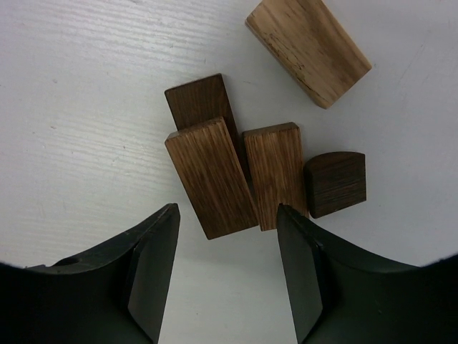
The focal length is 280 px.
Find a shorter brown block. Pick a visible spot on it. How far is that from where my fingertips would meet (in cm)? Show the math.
Where the fingertips would meet: pixel (226, 210), depth ≈ 14.9 cm
Shorter brown block: pixel (272, 172), depth ≈ 15.4 cm
Forward = object depth − fingertip depth = 15.4 − 14.9 = 0.5 cm
Right of the fingertips ≈ 2.5 cm
Down from the fingertips ≈ -2.0 cm
Total distance = √(forward² + right² + down²) = √(0.5² + 2.5² + (-2.0)²) = 3.2 cm
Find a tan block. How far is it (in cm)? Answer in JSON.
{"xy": [308, 51], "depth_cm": 13.2}
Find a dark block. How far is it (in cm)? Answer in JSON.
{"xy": [197, 101], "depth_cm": 14.1}
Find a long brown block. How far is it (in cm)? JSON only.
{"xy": [212, 180], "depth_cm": 14.0}
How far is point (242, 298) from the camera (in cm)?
20.6
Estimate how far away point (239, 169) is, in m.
0.139
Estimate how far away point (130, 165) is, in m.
0.166
